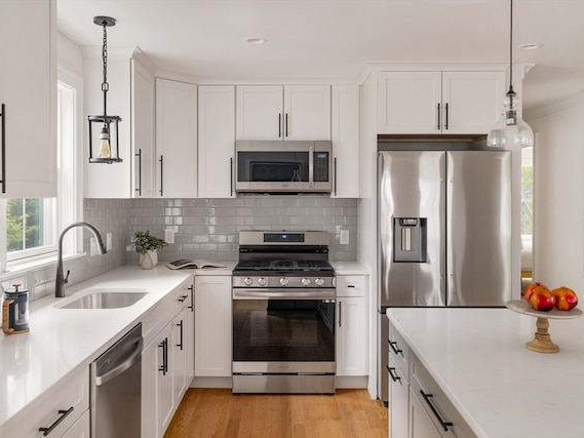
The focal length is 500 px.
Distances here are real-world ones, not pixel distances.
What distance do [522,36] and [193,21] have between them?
1921 mm

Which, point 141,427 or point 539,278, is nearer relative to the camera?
point 141,427

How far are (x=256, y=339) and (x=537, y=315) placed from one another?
7.54 ft

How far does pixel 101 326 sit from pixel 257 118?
7.58ft

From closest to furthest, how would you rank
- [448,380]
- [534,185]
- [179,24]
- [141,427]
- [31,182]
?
1. [448,380]
2. [31,182]
3. [141,427]
4. [179,24]
5. [534,185]

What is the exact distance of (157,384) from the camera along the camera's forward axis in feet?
8.60

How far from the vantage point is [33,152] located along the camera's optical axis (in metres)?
1.86

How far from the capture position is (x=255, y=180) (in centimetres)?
384

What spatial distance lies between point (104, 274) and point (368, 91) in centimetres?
232

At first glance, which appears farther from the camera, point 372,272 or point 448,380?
point 372,272

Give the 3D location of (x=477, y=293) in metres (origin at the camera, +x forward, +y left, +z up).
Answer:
(3.50, -1.29, -0.52)

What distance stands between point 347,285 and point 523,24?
200 cm

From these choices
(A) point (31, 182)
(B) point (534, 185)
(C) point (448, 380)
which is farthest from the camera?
(B) point (534, 185)

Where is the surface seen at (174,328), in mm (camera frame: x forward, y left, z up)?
(3057, 723, -678)

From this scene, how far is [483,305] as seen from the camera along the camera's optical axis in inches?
138

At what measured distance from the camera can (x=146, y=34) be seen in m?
2.92

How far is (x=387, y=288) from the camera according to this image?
350cm

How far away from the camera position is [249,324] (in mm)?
3631

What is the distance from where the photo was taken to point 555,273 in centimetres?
531

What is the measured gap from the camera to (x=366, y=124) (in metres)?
3.71

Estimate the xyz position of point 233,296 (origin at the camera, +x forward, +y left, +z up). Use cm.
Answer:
(363, 43, -57)

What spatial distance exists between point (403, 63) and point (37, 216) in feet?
8.46

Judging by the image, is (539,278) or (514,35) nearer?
(514,35)
